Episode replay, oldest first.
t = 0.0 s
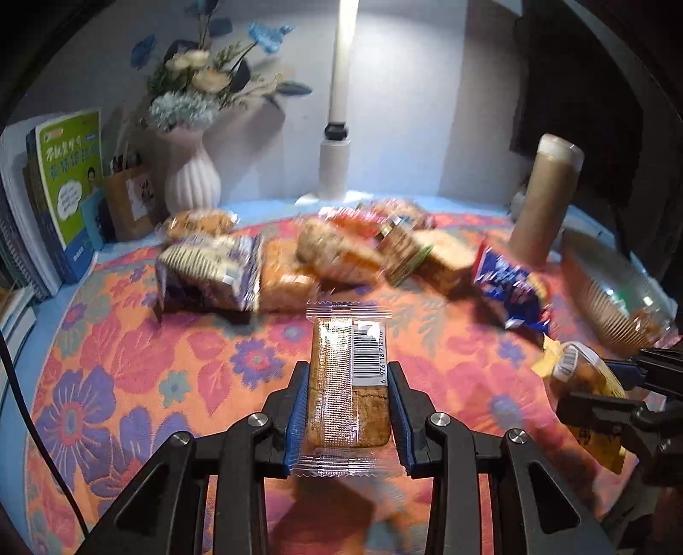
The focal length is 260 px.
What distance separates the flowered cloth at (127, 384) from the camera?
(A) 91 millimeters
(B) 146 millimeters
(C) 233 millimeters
B
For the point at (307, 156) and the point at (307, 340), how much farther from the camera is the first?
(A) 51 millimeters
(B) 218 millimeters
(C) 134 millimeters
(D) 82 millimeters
B
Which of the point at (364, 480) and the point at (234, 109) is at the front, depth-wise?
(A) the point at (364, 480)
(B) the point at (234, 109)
A
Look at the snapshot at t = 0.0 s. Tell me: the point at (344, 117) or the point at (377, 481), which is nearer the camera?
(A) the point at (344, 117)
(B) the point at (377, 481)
B
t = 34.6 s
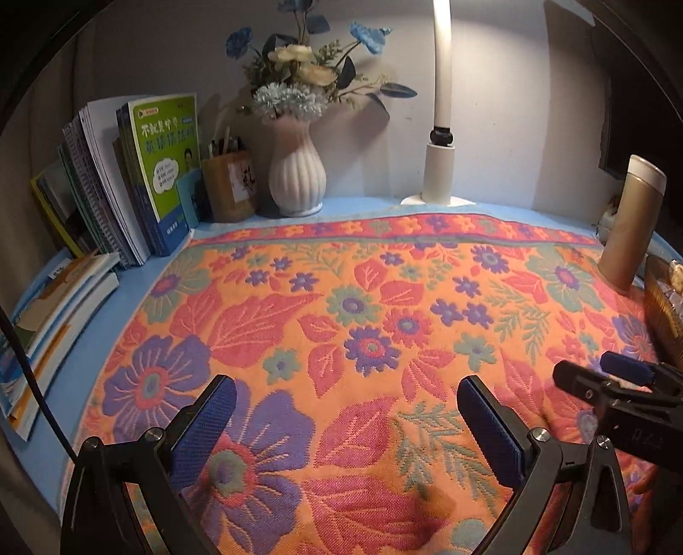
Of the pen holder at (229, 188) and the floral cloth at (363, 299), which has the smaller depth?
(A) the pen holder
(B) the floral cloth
B
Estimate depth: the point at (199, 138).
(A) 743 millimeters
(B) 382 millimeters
B
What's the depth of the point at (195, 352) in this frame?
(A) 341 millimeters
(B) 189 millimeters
B
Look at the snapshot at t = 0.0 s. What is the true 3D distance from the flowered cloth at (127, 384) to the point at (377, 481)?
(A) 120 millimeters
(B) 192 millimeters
B
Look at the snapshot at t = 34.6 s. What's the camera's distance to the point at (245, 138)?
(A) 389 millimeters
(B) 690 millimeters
A
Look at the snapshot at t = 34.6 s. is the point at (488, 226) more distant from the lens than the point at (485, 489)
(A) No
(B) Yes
B
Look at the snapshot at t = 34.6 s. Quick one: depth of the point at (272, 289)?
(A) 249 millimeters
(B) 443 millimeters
A
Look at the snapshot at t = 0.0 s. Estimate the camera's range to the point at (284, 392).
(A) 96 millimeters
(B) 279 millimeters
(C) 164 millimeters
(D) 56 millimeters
A
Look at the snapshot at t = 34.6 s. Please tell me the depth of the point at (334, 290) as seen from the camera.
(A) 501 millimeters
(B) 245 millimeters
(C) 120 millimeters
B
